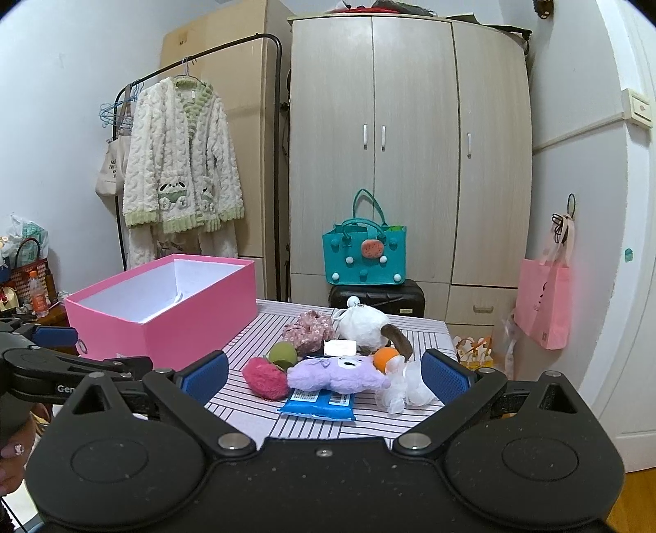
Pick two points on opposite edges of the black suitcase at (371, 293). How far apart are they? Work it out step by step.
True span ≈ 34.8 cm
Edge pixels: (331, 289), (425, 299)
Span in the image = √((425 − 331)² + (299 − 289)²) = 95 px
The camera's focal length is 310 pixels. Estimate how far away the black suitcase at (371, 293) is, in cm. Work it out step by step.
Distance = focal length × true span ÷ span in the image = 310 × 34.8 ÷ 95 = 113.6 cm
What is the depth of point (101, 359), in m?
0.335
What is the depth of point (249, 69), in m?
1.181
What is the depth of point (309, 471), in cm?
4.8
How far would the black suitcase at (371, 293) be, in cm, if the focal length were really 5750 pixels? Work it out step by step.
Distance = focal length × true span ÷ span in the image = 5750 × 34.8 ÷ 95 = 2106.3 cm
